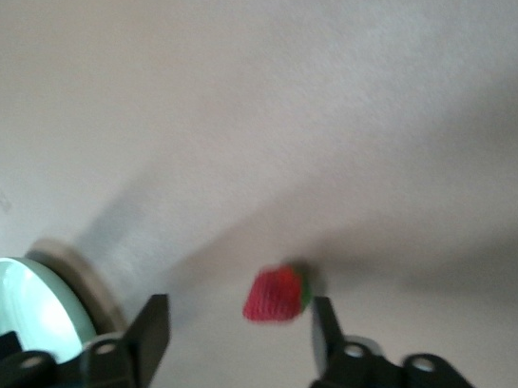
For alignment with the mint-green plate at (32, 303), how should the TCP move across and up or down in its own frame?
left 9.7 inches / down 4.1 inches
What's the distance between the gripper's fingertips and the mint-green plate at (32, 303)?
roughly 13.9 inches
